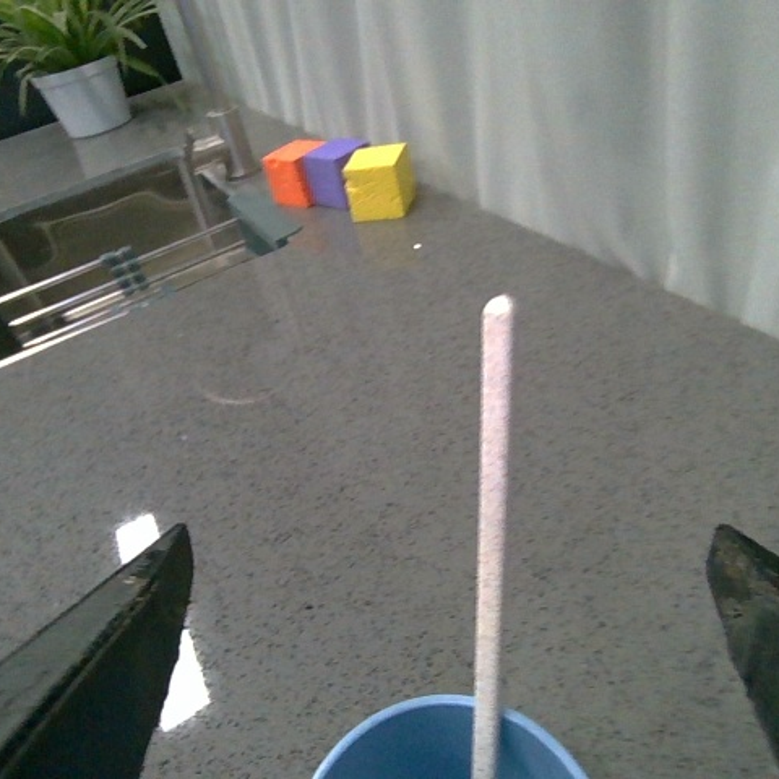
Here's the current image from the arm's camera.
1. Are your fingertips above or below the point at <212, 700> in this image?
Above.
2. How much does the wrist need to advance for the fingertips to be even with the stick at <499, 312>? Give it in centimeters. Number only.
5.1
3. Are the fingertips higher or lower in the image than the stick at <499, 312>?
Lower.
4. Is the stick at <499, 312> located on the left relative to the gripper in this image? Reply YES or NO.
NO.
